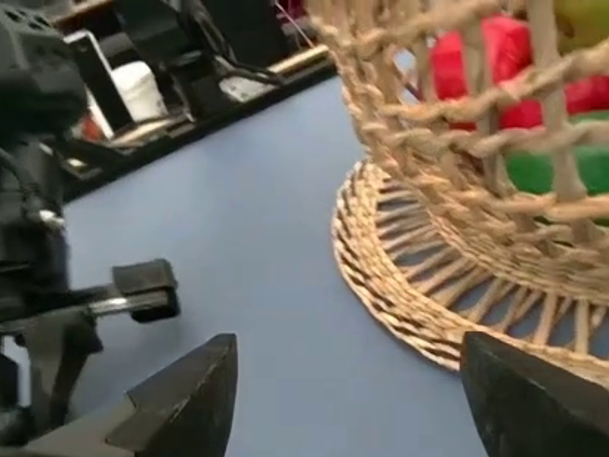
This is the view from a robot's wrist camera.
<question>Identify whether the green lime at x=606, y=161 is left or right of the gripper in the image.
A: right B: left</question>
<answer>A</answer>
<question>How far should I advance the hand so its fingertips are level with the green lime at x=606, y=161?
A: 6 centimeters B: 4 centimeters</question>
<answer>A</answer>
<question>To point directly at the green lime at x=606, y=161, which way does the arm need to shift in the wrist camera view, upward or downward?
A: down B: up</question>
<answer>B</answer>
